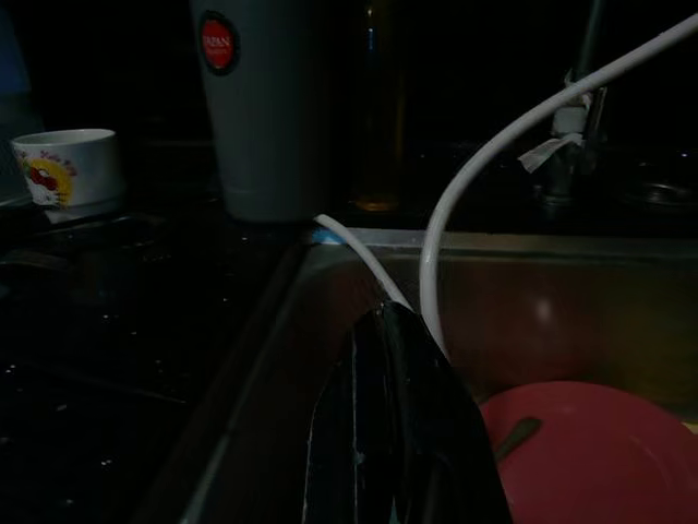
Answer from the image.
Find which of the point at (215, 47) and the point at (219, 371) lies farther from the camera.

the point at (215, 47)

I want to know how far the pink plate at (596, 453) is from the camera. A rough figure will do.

40 cm

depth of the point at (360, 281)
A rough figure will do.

44 cm

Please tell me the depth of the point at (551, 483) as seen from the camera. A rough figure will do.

39 cm

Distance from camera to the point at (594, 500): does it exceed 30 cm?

yes

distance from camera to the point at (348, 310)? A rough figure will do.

44 cm

